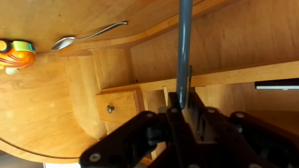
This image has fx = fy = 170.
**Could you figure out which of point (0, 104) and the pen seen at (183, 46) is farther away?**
Point (0, 104).

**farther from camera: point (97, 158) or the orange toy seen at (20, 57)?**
The orange toy seen at (20, 57).

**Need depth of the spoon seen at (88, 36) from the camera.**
416mm.

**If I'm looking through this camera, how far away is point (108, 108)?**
443mm.

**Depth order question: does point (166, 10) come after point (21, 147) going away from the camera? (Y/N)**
N.

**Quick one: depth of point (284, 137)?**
96mm.

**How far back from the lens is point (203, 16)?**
389mm.

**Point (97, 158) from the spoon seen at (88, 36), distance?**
388mm.

